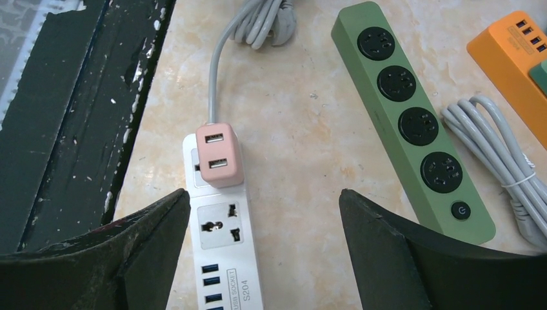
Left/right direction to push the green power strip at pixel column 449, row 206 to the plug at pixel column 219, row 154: left.
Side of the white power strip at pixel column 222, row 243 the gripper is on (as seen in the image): right
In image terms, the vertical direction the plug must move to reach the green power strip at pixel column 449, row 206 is down.
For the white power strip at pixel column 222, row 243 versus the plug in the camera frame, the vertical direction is down.
